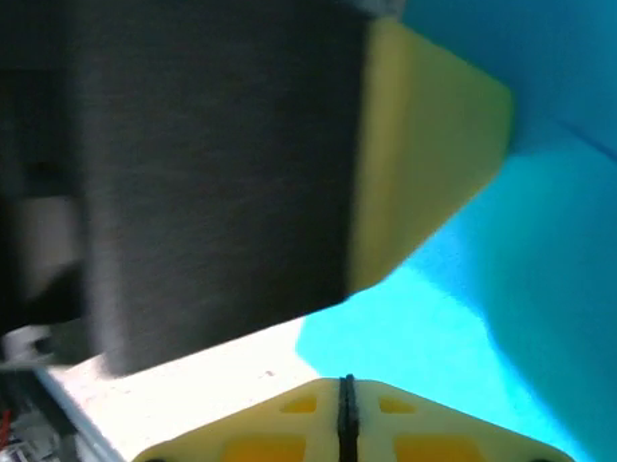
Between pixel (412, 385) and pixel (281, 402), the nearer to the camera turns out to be pixel (281, 402).
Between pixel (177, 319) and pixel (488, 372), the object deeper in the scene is pixel (488, 372).
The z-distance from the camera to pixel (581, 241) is 8.7 cm.
